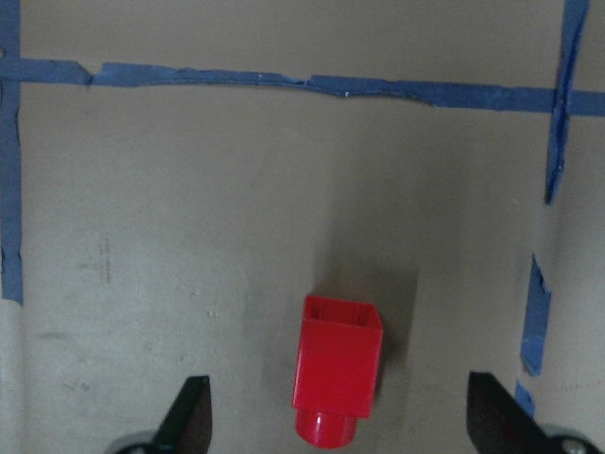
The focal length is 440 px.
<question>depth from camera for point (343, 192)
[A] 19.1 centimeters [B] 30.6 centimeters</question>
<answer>[A] 19.1 centimeters</answer>
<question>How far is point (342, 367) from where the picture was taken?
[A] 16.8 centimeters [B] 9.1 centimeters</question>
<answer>[A] 16.8 centimeters</answer>
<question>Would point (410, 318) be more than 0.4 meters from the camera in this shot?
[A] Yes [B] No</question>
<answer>[B] No</answer>
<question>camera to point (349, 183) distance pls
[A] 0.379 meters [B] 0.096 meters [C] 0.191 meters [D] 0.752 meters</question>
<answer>[C] 0.191 meters</answer>
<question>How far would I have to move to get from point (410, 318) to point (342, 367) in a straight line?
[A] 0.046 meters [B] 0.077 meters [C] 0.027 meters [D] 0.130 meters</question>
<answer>[A] 0.046 meters</answer>
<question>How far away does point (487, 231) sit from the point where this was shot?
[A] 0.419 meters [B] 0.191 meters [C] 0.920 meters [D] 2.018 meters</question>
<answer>[B] 0.191 meters</answer>
